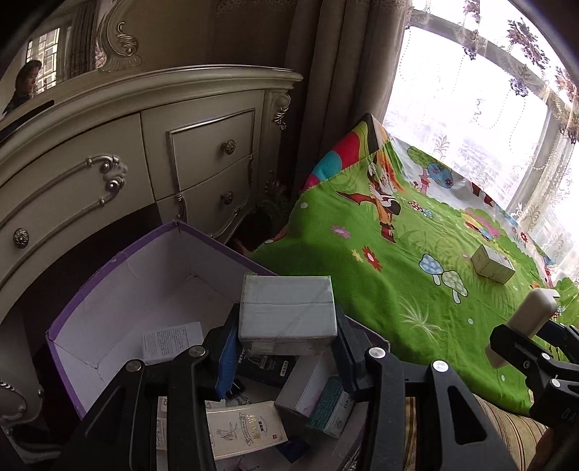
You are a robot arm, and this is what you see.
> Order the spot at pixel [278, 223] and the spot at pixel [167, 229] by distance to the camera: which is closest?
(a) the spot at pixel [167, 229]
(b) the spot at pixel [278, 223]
(a)
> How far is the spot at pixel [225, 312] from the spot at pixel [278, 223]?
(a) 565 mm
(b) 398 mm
(b)
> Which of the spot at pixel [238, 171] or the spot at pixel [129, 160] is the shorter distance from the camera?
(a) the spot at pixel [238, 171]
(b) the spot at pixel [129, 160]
(b)
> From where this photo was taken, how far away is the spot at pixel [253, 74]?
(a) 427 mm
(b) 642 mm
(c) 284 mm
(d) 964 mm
(c)
